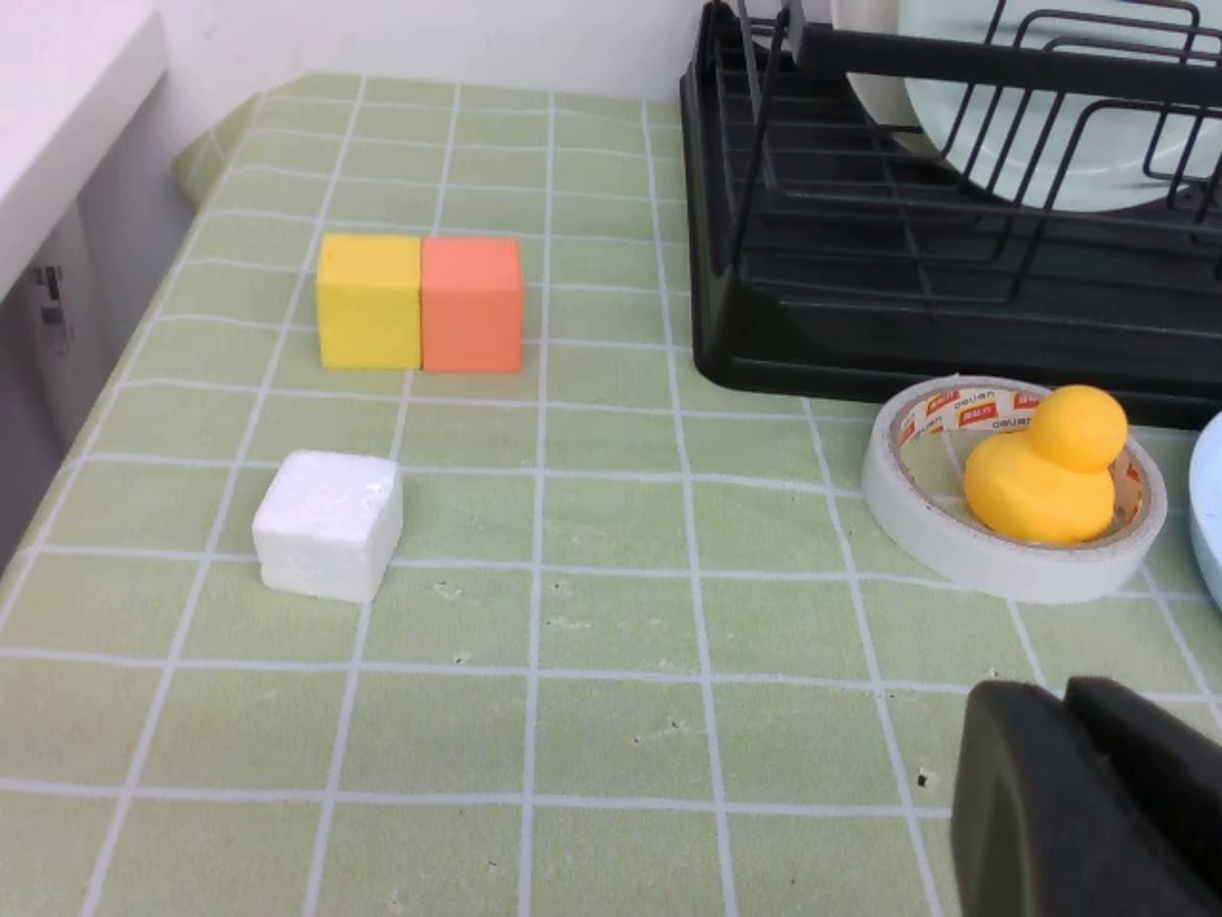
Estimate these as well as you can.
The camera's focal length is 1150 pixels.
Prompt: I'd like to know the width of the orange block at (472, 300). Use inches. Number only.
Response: 1.4

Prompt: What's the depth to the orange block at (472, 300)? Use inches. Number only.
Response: 15.9

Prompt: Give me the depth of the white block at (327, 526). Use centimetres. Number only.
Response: 32.1

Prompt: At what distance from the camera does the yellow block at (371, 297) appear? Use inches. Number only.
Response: 15.7

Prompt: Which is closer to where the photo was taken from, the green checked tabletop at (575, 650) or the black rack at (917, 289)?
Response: green checked tabletop

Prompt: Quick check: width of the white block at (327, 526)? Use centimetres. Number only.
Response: 4.2

